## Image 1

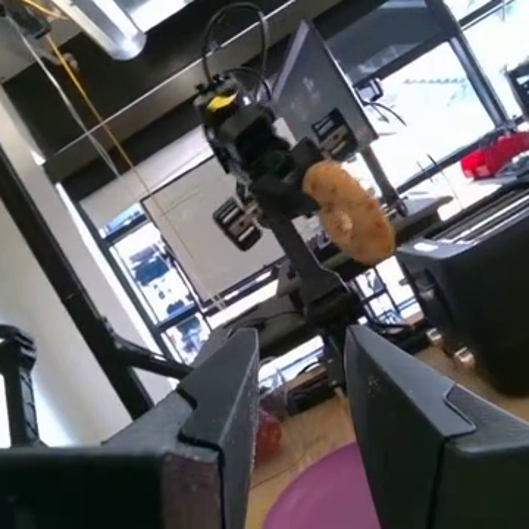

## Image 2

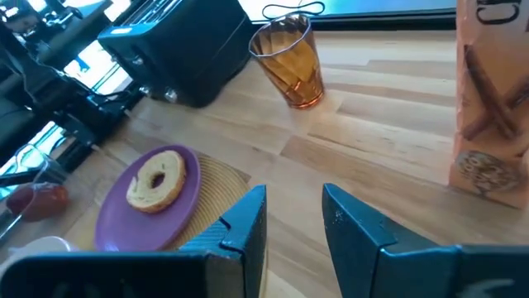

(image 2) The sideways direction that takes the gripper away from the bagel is right.
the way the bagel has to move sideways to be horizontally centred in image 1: left.
